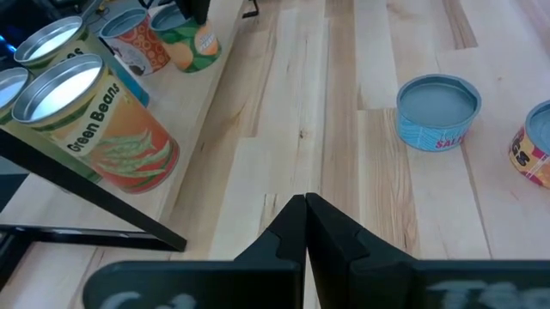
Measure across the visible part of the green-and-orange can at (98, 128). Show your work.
True size ≈ 6.2 cm
Opposite edges: (79, 158), (126, 87)
Size in pixels = sqrt((126 - 79)^2 + (158 - 87)^2) = 85 px
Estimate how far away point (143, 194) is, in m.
0.249
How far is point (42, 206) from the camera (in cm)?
27.6
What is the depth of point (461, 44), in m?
0.310
